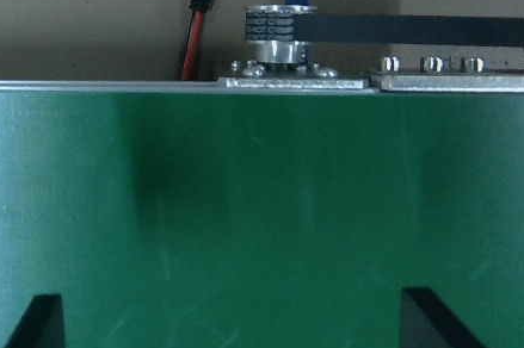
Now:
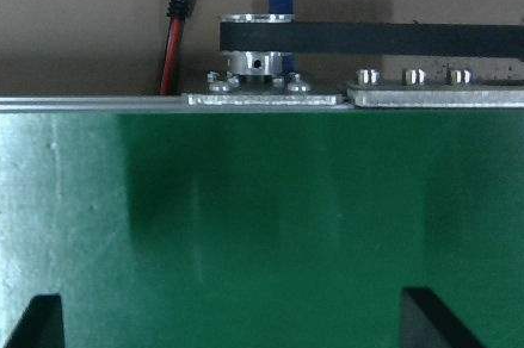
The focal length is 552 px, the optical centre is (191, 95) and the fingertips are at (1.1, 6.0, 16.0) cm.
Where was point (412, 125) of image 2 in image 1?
[436, 108]
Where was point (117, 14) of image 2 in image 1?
[141, 6]
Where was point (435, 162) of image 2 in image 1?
[455, 144]
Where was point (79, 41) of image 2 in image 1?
[102, 30]
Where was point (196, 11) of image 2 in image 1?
[216, 4]
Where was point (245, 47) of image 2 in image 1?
[270, 36]
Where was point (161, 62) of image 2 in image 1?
[182, 52]
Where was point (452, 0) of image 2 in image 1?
out of view
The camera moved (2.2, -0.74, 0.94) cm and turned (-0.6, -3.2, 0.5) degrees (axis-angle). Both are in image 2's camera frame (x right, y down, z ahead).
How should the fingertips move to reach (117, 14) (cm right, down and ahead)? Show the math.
Match in image 1: (141, 6)
Lens distortion: small
With the camera's turn undone = (141, 6) rotated by (0.6, 3.2, -0.5) degrees = (171, 1)
Disparity in x = 171 - 117 = 54 px
Pixels from centre = 171 - 191 = -20 px
Depth = (focal length * move right - pixels from centre * move ahead) / disparity = (552 * 2.2 - (-20) * 0.94) / 54 = (1214.4 - (-18.8)) / 54 = 1233.2 / 54 = 22.8 cm
Right of the camera = (x - centre x) * depth / focal length = (117 - 191) * 22.8 / 552 = -3.1 cm
Down from the camera = (y - centre y) * depth / focal length = (14 - 95) * 22.8 / 552 = -3.3 cm
Offset = (right, down, depth) - fingertips = (-3.1, -3.3, 22.8) - (1.1, 6.0, 16.0) = (-4.2, -9.3, 6.8) cm
Is that point where the fingertips would close? no
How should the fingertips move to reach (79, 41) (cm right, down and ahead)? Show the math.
Match in image 1: (102, 30)
Lens distortion: small
With the camera's turn undone = (102, 30) rotated by (0.6, 3.2, -0.5) degrees = (133, 25)
Disparity in x = 133 - 79 = 54 px
Pixels from centre = 133 - 191 = -58 px
Depth = (focal length * move right - pixels from centre * move ahead) / disparity = (552 * 2.2 - (-58) * 0.94) / 54 = (1214.4 - (-54.52)) / 54 = 1268.92 / 54 = 23.5 cm
Right of the camera = (x - centre x) * depth / focal length = (79 - 191) * 23.5 / 552 = -4.8 cm
Down from the camera = (y - centre y) * depth / focal length = (41 - 95) * 23.5 / 552 = -2.3 cm
Offset = (right, down, depth) - fingertips = (-4.8, -2.3, 23.5) - (1.1, 6.0, 16.0) = (-5.9, -8.3, 7.5) cm
Is that point where the fingertips would close? no
